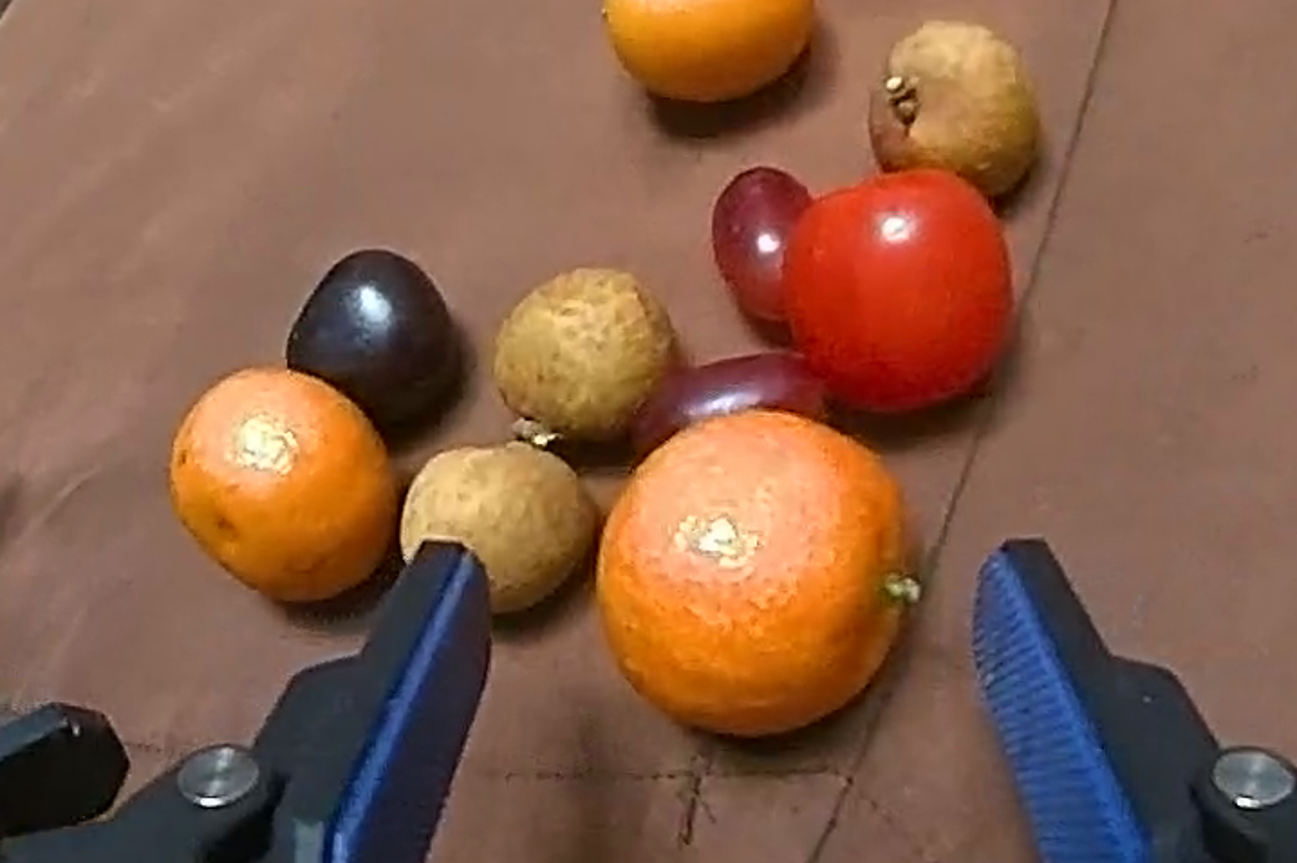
Operator: In a mirror-image copy of the picture, is the small brown fruit seen at x=956, y=102 farther right than the big orange seen at x=755, y=591?
Robot: no
Operator: If the image were displayed upside down on a monitor, which of the red tomato seen at x=896, y=280 or the big orange seen at x=755, y=591 would a viewer see further down the screen?
Robot: the red tomato
Operator: Imagine a barrier running down the right edge of the frame. Which would be nearer to it sideways, the small brown fruit seen at x=956, y=102 or the big orange seen at x=755, y=591?
Robot: the small brown fruit
